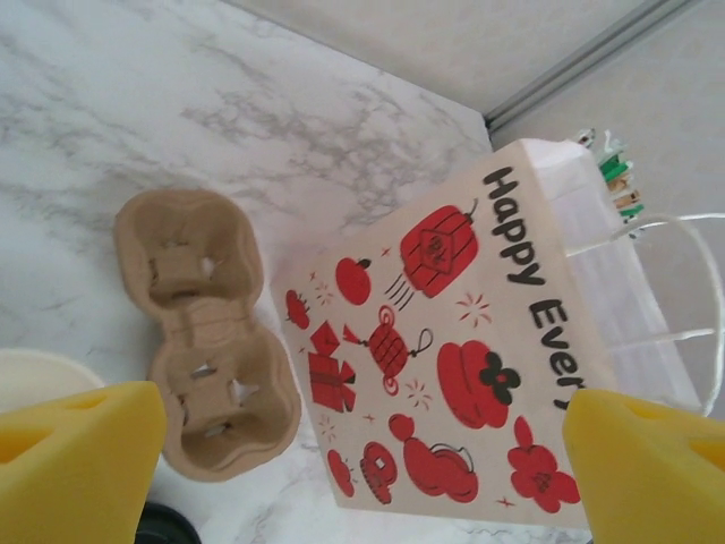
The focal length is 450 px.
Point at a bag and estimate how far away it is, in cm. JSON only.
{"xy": [446, 337], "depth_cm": 27.8}
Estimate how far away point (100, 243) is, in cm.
33.9
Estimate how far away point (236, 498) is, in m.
0.339
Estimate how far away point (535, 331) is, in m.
0.237
